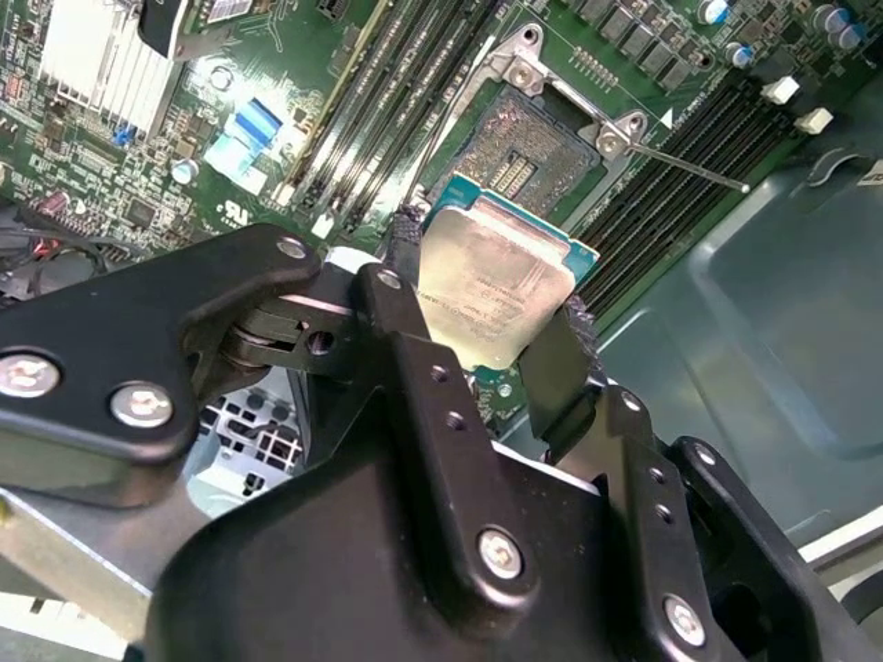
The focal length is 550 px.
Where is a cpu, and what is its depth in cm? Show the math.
Position in the image: (490, 283)
Opposite edges: (419, 241), (548, 319)
Apparent size = sqrt((548 - 419)^2 + (319 - 241)^2) = 151 px
Real size: about 4.2 cm
Distance = focal length * real size / apparent size = 550 * 4.2 / 151 = 15.3 cm
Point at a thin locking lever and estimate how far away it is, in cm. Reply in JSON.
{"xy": [690, 166], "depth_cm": 23.1}
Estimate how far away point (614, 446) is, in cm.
10.2
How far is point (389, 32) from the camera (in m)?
0.206
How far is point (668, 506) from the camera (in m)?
0.087
